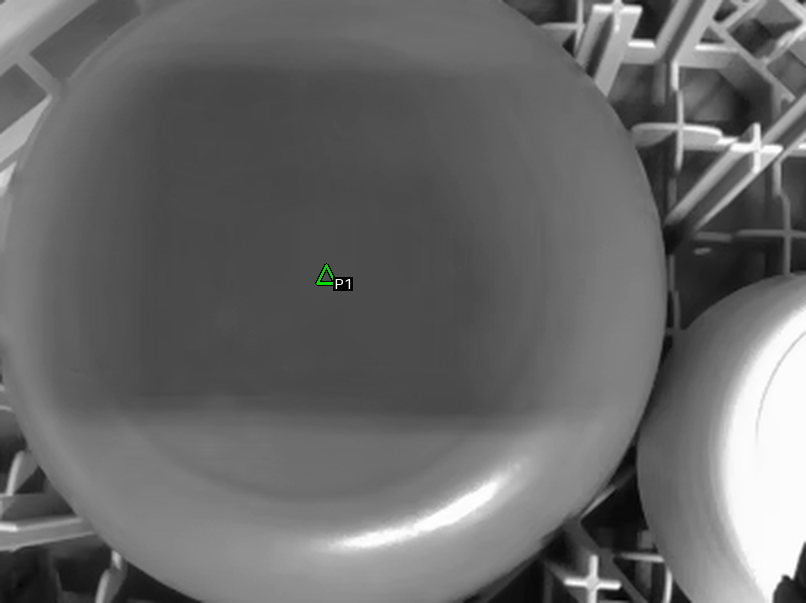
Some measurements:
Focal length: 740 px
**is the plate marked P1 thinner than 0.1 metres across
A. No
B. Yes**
A.

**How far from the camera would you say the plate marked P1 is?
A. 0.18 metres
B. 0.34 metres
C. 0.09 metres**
A.

